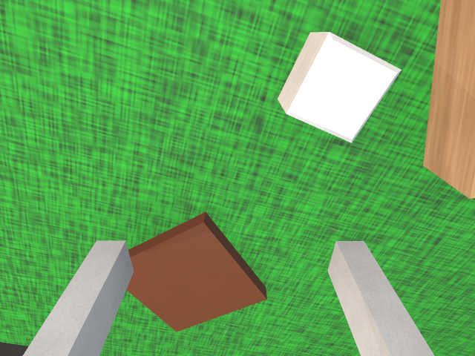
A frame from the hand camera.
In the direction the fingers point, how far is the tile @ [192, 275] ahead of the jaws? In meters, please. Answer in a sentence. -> The fingertips would draw even with the tile @ [192, 275] after a forward move of 0.008 m.
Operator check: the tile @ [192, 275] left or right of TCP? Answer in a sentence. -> The lateral correction needed for the tile @ [192, 275] is to the left.
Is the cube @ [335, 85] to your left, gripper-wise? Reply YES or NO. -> NO
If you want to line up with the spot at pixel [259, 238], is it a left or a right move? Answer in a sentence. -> In the photo, the spot at pixel [259, 238] is found to the right of the gripper.
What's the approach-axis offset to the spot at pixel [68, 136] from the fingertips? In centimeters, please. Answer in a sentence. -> The axial distance from the jaws to the spot at pixel [68, 136] is 2.0 cm.
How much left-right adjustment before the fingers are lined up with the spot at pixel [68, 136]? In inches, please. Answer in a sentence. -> Measured sideways from the fingers, the position of the spot at pixel [68, 136] is 2.9 in to the left.
